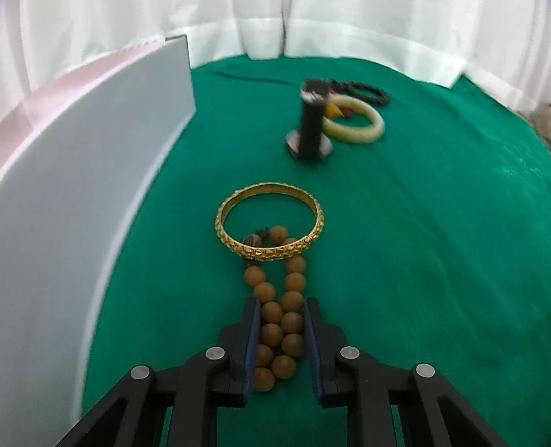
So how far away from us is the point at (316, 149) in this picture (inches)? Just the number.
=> 7.3
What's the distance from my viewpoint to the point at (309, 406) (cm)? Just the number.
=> 9.1
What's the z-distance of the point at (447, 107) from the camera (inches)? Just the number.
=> 11.7
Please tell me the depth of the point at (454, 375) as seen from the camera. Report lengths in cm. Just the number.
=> 9.4
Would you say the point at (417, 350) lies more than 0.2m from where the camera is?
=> no
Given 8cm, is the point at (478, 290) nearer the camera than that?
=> no
